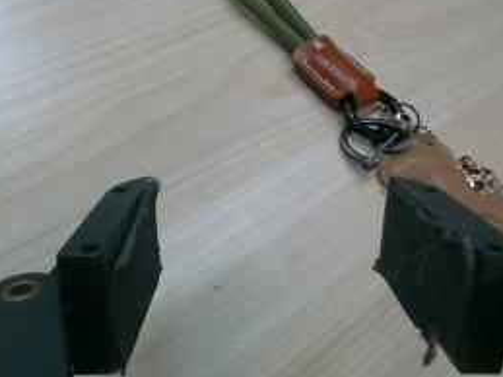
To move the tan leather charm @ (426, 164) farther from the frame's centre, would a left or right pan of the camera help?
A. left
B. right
A
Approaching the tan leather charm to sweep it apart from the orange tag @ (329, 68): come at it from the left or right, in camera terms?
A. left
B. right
A
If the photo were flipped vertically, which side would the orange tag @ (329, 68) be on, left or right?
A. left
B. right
B
